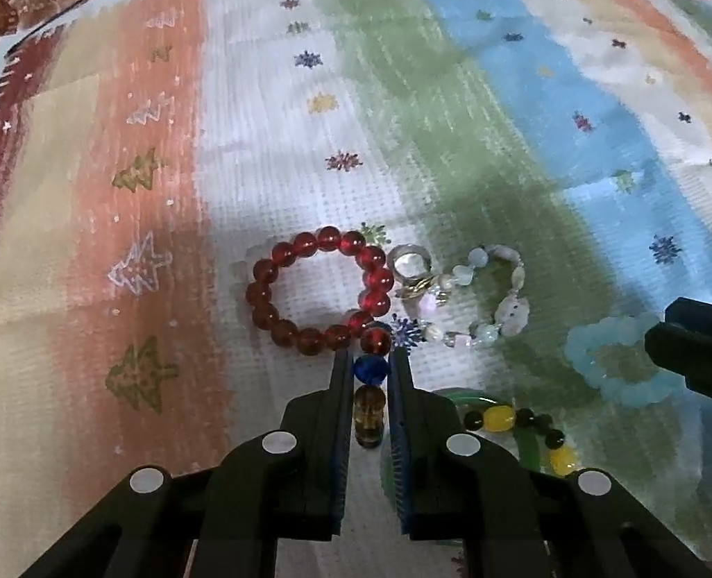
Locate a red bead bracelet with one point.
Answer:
(318, 291)

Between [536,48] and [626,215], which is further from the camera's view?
[536,48]

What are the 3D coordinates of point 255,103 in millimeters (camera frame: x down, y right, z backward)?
(-133, -74, -282)

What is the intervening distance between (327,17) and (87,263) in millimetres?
298

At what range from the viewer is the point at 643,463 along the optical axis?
17.5cm

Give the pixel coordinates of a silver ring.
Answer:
(410,264)

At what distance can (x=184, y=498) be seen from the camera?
70 millimetres

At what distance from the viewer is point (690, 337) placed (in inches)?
4.49

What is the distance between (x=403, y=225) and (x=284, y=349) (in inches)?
3.81

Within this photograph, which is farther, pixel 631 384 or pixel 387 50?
pixel 387 50

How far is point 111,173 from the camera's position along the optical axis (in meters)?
0.25

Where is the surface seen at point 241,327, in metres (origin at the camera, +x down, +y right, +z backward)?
(0.020, -0.057, -0.209)

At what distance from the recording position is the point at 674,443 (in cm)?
17.7

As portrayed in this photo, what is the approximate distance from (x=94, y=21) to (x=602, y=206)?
0.55 metres

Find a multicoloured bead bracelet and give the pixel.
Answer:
(368, 370)

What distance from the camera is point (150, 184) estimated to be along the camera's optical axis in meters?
0.25

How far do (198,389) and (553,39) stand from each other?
1.410 feet

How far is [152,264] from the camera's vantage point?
22.3cm

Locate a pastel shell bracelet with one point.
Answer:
[491,300]

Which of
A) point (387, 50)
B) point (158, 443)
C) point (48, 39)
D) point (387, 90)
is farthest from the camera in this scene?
point (48, 39)

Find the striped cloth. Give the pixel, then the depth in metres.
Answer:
[500,114], 0.283 metres

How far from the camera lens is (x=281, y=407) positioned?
0.627 ft
